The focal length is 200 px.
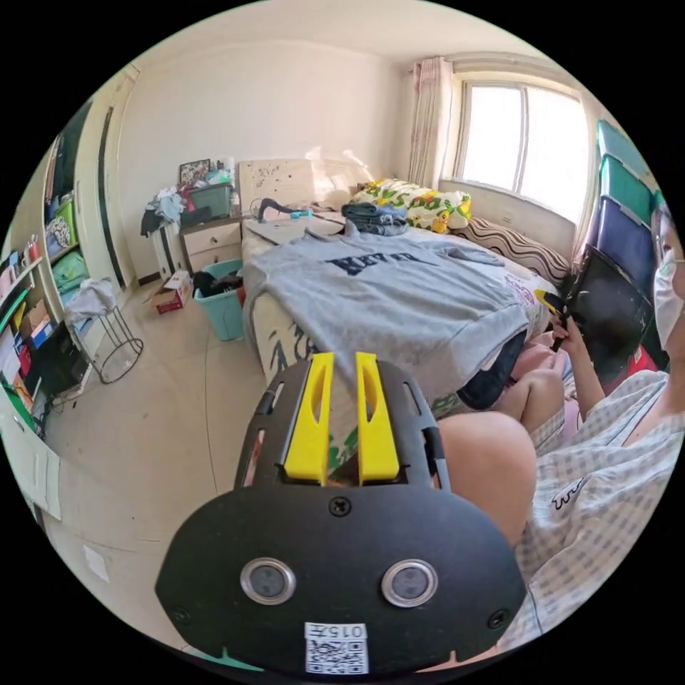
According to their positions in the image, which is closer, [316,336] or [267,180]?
[316,336]

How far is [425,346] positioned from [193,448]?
945 mm

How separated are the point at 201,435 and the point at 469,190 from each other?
3160 millimetres

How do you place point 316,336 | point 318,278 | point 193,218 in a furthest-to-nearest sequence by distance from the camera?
point 193,218 → point 318,278 → point 316,336

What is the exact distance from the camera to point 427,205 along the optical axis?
144.0cm

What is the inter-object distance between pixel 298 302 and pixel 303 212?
166.0cm

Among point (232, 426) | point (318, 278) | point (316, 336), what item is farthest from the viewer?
point (232, 426)

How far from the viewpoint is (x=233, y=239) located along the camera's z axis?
5.324 ft

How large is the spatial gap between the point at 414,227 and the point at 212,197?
1.975m

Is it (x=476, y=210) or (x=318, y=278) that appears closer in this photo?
(x=318, y=278)

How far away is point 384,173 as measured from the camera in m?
2.270

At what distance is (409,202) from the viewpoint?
1550mm

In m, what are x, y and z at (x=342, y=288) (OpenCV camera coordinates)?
(-0.004, -0.133, 0.427)

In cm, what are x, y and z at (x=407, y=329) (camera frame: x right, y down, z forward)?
(10.1, -3.3, 31.1)

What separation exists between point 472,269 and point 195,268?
7.426ft

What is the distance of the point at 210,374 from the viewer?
0.935 metres

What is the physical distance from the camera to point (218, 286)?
3.412ft

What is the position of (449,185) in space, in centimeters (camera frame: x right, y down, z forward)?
(128.2, -200.4, 175.3)

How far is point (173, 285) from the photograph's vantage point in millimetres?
1278

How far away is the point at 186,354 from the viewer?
3.313ft

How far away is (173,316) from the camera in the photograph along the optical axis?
4.197 feet

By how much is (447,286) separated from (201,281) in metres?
1.298

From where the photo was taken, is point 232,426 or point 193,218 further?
point 193,218
